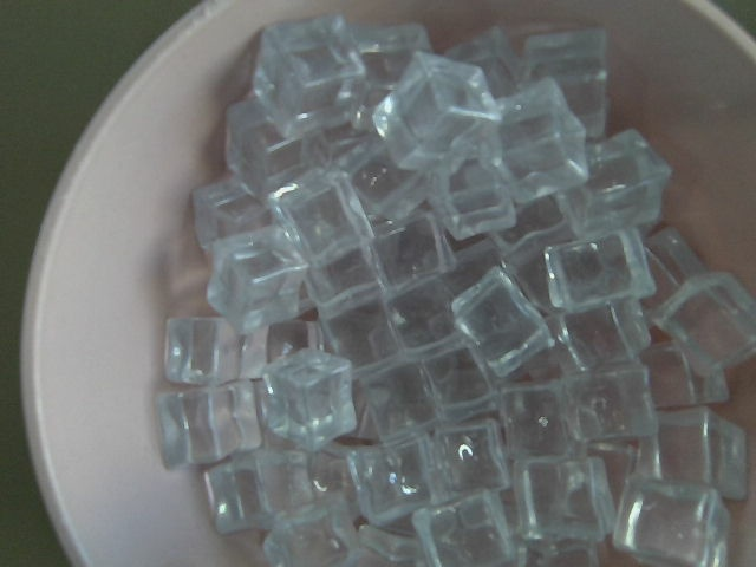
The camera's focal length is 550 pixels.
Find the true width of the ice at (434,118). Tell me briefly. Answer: A gripper closing on the ice at (434,118) needs an opening of about 0.027 m.
